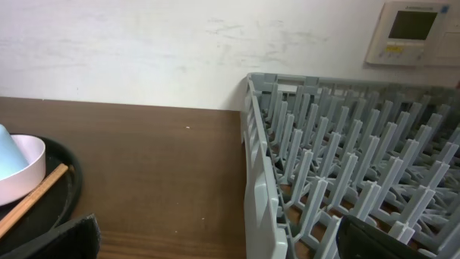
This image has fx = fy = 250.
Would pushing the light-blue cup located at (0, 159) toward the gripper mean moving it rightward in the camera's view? yes
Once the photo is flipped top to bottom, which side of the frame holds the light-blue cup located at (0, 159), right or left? left
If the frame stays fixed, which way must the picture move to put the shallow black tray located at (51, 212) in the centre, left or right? right
